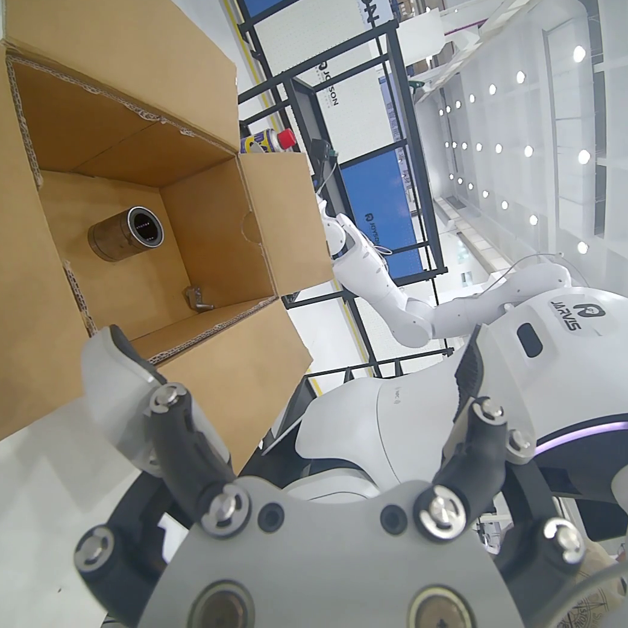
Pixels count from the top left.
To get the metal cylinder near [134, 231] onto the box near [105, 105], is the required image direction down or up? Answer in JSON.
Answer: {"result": "up"}
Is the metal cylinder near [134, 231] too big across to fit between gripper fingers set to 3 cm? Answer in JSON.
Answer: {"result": true}
